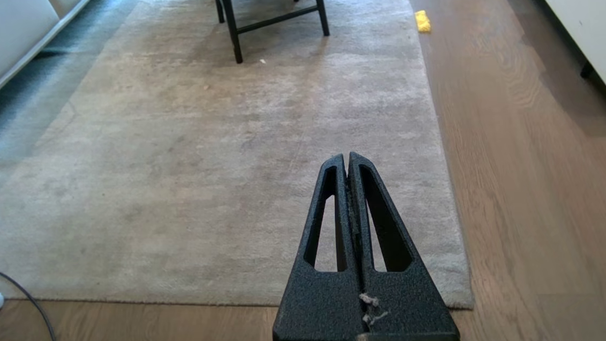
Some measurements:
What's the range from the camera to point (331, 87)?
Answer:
51.2in
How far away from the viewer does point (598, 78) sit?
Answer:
45.7in
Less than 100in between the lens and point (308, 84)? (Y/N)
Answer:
Y
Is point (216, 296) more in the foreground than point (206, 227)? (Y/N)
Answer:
Y
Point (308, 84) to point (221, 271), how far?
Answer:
30.0in
